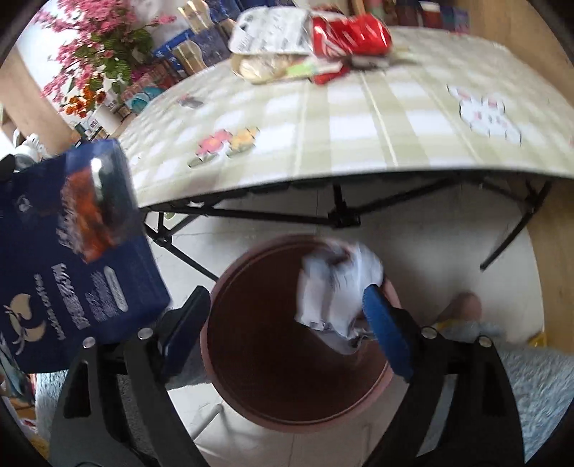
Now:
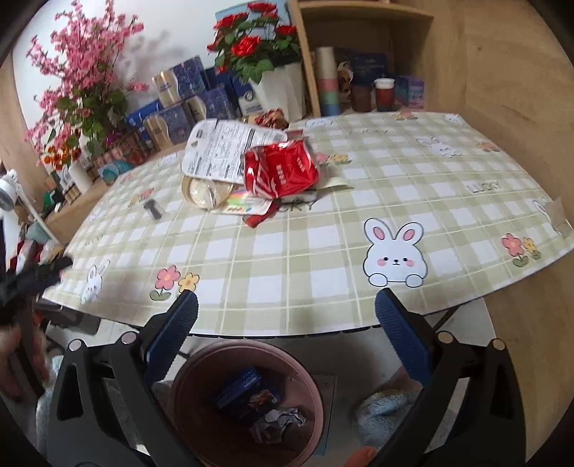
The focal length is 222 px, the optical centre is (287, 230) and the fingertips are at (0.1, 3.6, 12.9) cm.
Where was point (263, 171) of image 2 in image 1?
[333, 30]
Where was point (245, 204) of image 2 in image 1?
[310, 68]
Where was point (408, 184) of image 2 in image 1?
[476, 73]
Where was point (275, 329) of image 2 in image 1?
[378, 162]
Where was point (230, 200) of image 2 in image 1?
[290, 69]
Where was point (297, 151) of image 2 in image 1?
[365, 21]
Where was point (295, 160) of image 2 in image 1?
[364, 27]
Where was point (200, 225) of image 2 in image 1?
[254, 94]
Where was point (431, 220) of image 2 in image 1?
[507, 101]
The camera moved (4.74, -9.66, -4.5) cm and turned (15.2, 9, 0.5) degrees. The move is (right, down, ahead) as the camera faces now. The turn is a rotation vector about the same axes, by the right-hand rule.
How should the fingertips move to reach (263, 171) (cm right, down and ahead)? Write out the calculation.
Match in image 1: (333, 30)
Lens distortion: too large to triangulate
Depth ≈ 26.6 cm
Right of the camera ≈ -2.9 cm
Down from the camera ≈ -7.3 cm
From the fingertips = (right, down, depth) - fingertips = (-2.9, -7.3, 26.6) - (0.1, 3.6, 12.9) = (-3.0, -10.9, 13.7) cm
If I closed now, would that point be between the fingertips? no
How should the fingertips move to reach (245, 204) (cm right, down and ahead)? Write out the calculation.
Match in image 1: (310, 68)
Lens distortion: too large to triangulate
Depth ≈ 29.9 cm
Right of the camera = (x - centre x) * depth / focal length = (245 - 287) * 29.9 / 222 = -5.7 cm
Down from the camera = (y - centre y) * depth / focal length = (204 - 230) * 29.9 / 222 = -3.5 cm
From the fingertips = (right, down, depth) - fingertips = (-5.7, -3.5, 29.9) - (0.1, 3.6, 12.9) = (-5.8, -7.1, 17.0) cm
If I closed now, would that point be between the fingertips? no
